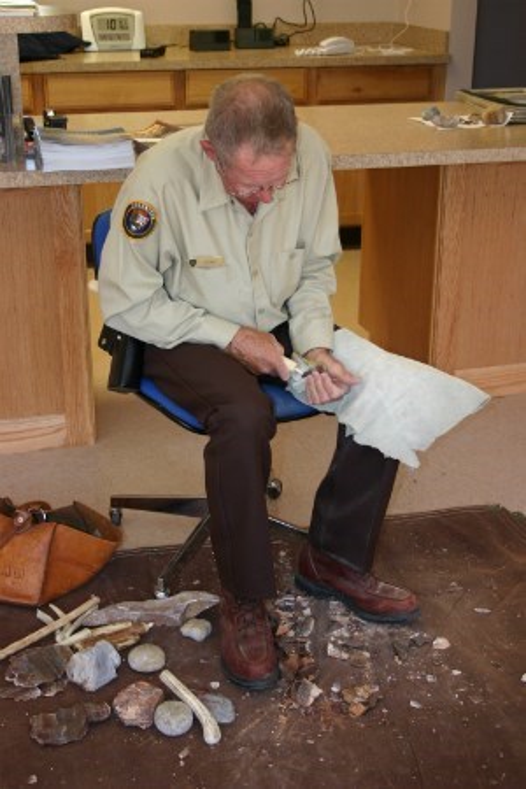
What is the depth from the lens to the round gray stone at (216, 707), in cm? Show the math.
Opposite edges: (206, 692), (229, 724)
True span across the line of sight ≈ 7.0 cm
Span in the image = √((229 − 206)² + (724 − 692)²) = 39 px
Focal length ≈ 1110 px
Distance = focal length × true span ÷ span in the image = 1110 × 7.0 ÷ 39 = 199.2 cm
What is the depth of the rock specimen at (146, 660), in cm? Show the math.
Opposite edges: (127, 658), (165, 658)
True span across the line of sight ≈ 7.4 cm
Span in the image = 165 − 127 = 38 px
Distance = focal length × true span ÷ span in the image = 1110 × 7.4 ÷ 38 = 216.2 cm
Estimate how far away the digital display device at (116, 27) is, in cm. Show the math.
Opposite edges: (80, 28), (145, 28)
True span across the line of sight ≈ 28.7 cm
Span in the image = 145 − 80 = 65 px
Distance = focal length × true span ÷ span in the image = 1110 × 28.7 ÷ 65 = 490.1 cm
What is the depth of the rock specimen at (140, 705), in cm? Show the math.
Opposite edges: (112, 701), (161, 701)
True span across the line of sight ≈ 8.9 cm
Span in the image = 161 − 112 = 49 px
Distance = focal length × true span ÷ span in the image = 1110 × 8.9 ÷ 49 = 201.6 cm
